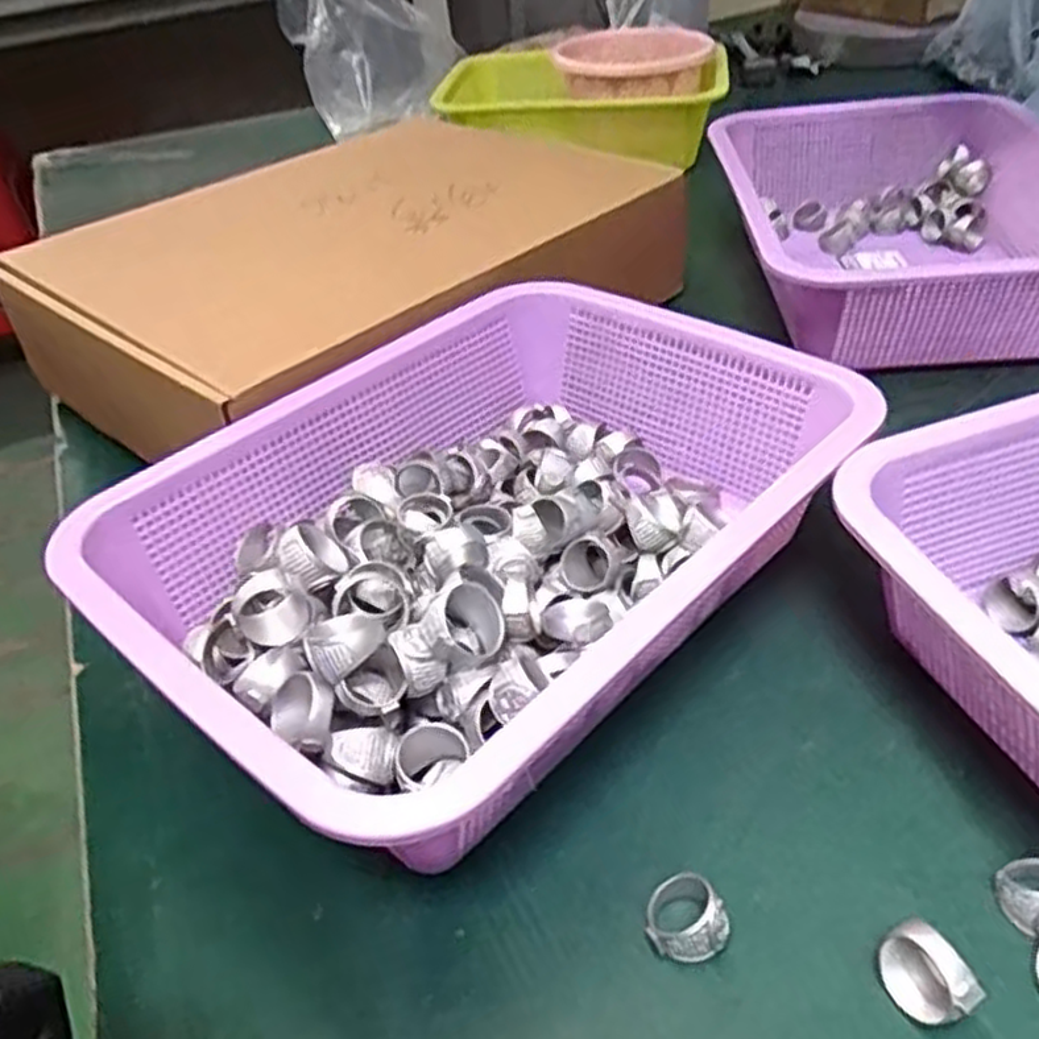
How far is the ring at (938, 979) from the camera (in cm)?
27.6
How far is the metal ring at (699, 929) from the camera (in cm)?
30.2
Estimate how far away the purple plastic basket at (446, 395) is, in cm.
40.8
